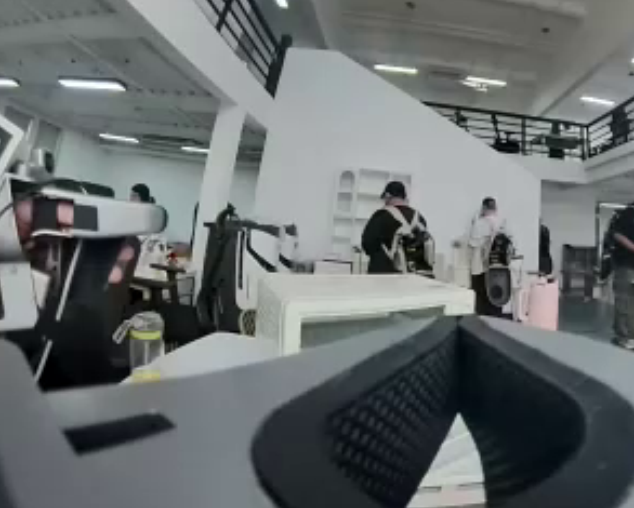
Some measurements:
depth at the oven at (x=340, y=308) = 0.60 meters
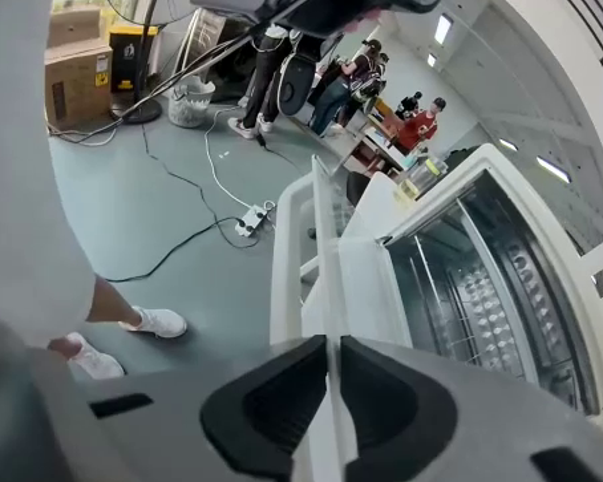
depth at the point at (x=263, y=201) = 1.32 meters
